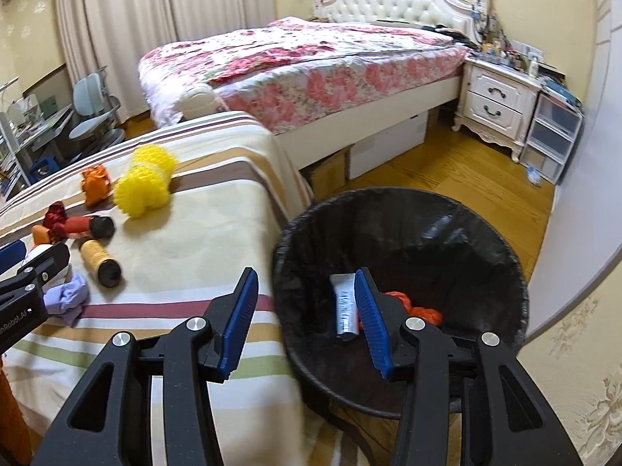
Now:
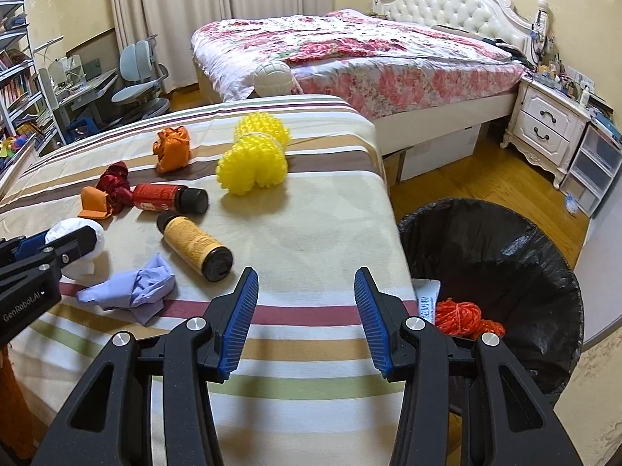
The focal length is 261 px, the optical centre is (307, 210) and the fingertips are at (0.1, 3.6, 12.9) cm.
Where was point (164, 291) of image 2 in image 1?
[80, 298]
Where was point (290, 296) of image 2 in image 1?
[159, 294]
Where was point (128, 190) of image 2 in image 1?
[63, 224]
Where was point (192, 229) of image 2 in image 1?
[94, 249]
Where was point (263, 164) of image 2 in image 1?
[147, 189]
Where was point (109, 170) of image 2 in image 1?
[50, 209]
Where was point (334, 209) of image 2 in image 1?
[206, 218]
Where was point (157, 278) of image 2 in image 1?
[73, 288]
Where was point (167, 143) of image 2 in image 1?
[88, 181]
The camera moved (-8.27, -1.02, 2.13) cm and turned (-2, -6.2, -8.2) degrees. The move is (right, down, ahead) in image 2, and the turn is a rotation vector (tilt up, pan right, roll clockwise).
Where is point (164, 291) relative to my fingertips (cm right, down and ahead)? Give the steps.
In image 1: (80, 298)
Lens distortion: too large to triangulate
Estimated depth ≈ 13.5 cm
Right of the camera ≈ -8.6 cm
Down from the camera ≈ 4.9 cm
From the fingertips = (right, down, depth) − fingertips = (-8.6, 4.9, 13.5) − (0.1, 3.6, 12.9) = (-8.7, 1.3, 0.6) cm
Is that point where the fingertips would close? no
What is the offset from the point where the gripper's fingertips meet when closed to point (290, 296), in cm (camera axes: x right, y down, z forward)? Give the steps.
In image 1: (159, 294)
Lens distortion: too large to triangulate
Estimated depth ≈ 14.4 cm
Right of the camera ≈ -1.0 cm
Down from the camera ≈ 4.9 cm
From the fingertips = (right, down, depth) − fingertips = (-1.0, 4.9, 14.4) − (0.1, 3.6, 12.9) = (-1.1, 1.3, 1.5) cm
Is that point where the fingertips would close? maybe
